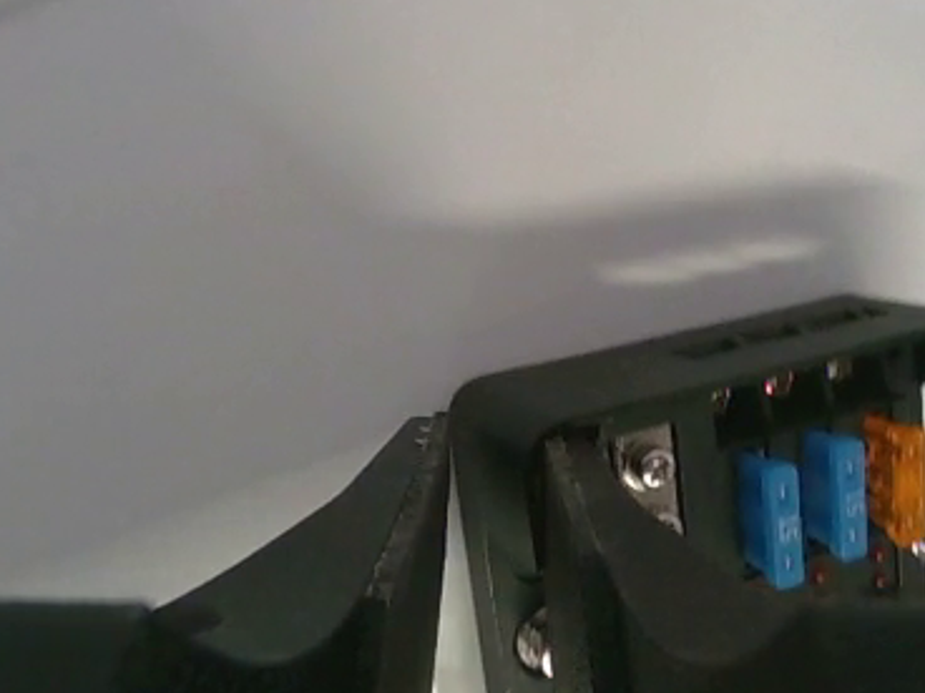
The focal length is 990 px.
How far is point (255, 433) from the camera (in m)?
0.15
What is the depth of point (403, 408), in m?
0.16
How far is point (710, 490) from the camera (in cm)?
15.4
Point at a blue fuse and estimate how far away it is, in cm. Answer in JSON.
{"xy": [835, 458], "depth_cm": 15.5}
